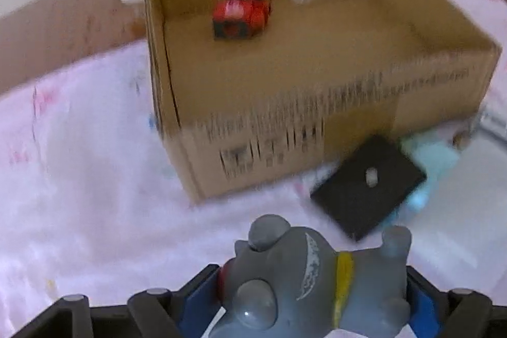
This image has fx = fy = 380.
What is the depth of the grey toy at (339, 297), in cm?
12.8
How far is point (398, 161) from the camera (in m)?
0.255
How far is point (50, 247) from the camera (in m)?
0.234
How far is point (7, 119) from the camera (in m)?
0.311
